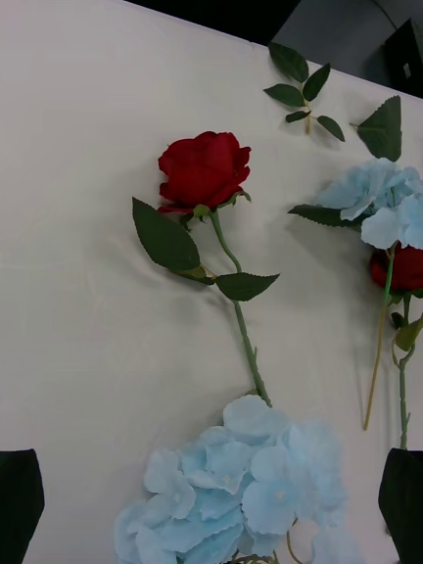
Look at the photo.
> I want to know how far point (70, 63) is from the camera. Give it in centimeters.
34.6 centimeters.
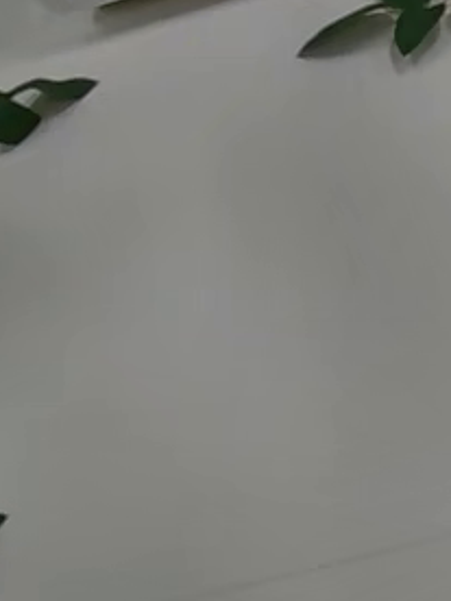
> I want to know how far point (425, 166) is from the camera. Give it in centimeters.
54.1 centimeters.
